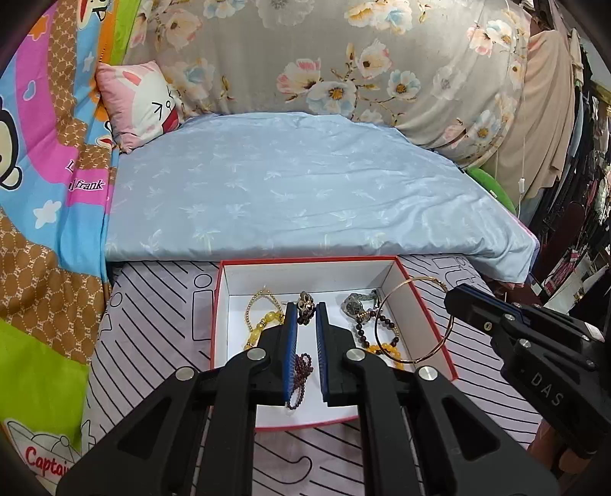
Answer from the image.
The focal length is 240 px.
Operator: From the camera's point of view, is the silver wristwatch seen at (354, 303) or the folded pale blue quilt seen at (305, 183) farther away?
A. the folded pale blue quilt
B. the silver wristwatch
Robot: A
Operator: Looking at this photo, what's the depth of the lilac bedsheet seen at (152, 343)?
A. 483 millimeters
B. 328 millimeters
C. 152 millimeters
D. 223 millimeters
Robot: D
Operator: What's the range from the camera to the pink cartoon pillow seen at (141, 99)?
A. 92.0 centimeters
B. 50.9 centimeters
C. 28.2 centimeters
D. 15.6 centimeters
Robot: B
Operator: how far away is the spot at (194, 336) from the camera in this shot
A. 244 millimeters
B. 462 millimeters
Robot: A
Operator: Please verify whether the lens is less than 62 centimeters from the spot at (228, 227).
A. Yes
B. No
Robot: A
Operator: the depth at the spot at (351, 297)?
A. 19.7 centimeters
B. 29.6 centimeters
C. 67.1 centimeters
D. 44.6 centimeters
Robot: B
